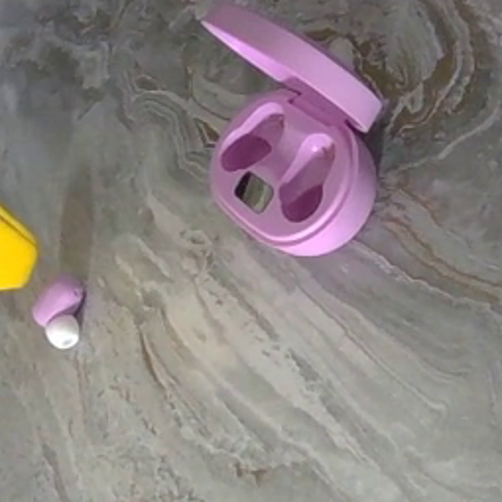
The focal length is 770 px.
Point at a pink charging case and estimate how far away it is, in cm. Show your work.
Pixel: (290, 166)
Edges: (292, 31), (300, 254)
Apparent size = √((300 - 292)² + (254 - 31)²) = 223 px
Physical size ≈ 5.8 cm
Depth = focal length × physical size / apparent size = 770 × 5.8 / 223 = 20.0 cm
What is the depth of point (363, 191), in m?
0.208
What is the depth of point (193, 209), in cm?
26.6
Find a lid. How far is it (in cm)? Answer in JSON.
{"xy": [294, 62], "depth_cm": 18.0}
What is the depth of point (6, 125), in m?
0.371
